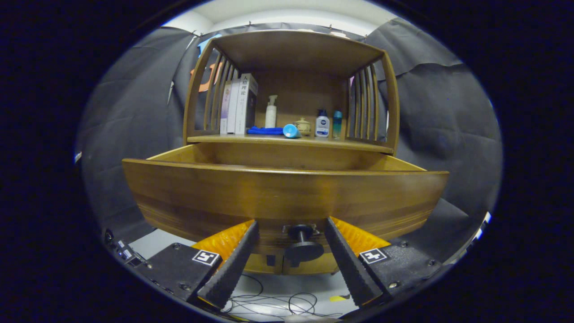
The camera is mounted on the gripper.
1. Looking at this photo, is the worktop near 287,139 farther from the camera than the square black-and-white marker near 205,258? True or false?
true
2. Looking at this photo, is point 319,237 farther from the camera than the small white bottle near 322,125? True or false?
false
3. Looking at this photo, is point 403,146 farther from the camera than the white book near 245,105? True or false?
true
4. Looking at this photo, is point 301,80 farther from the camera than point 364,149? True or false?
true
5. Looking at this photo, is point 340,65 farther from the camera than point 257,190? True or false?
true
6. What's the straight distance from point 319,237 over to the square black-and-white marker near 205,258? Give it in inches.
Around 5.3 inches, point to point.
